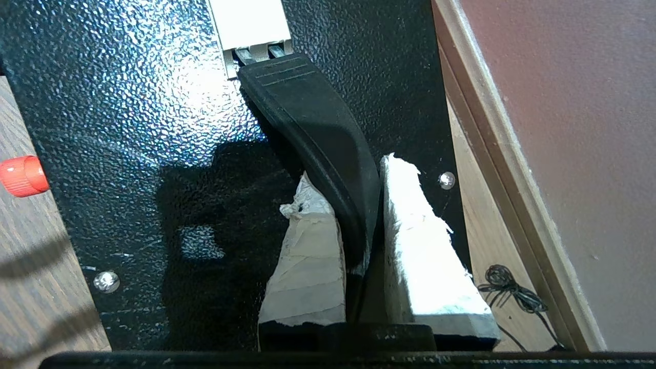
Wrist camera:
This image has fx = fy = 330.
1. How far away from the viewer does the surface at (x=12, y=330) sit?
0.389 meters
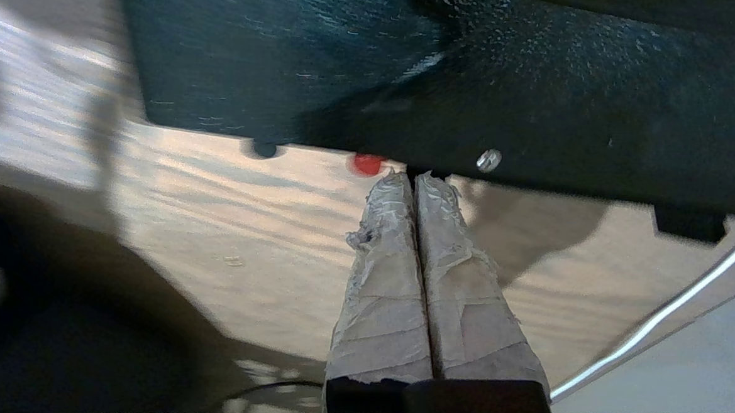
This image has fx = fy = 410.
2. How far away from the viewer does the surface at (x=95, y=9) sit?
0.292 meters
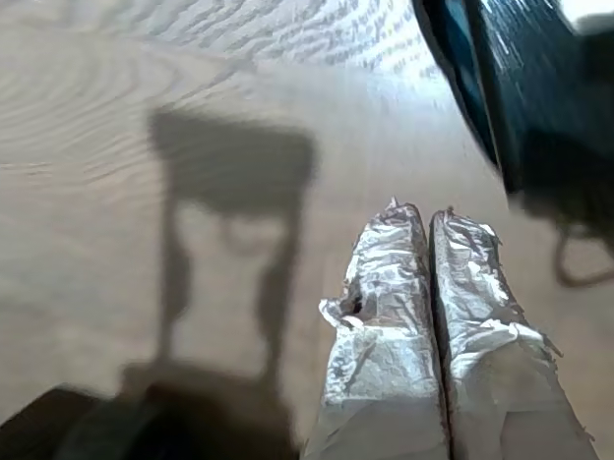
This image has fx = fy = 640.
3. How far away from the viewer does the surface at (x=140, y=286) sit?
0.573 meters
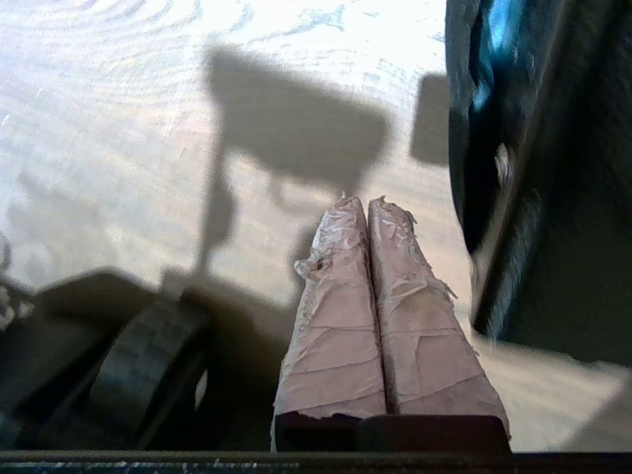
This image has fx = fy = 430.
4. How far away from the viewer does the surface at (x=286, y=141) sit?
0.319 meters
